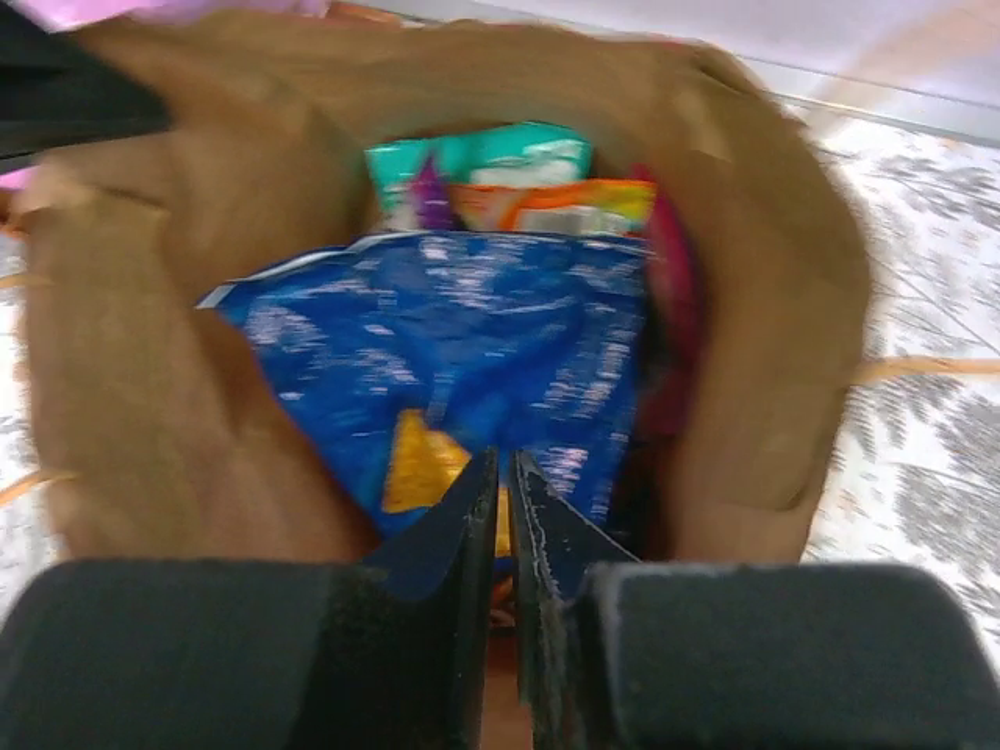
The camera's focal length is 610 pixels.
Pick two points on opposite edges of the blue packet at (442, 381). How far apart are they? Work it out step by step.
Physical size: about 14.8 cm
Endpoints: (273, 390), (640, 372)
Size in the image = sqrt((640 - 273)^2 + (390 - 372)^2) = 367 px
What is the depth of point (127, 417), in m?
0.24
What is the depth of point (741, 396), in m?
0.20
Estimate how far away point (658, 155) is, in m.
0.24
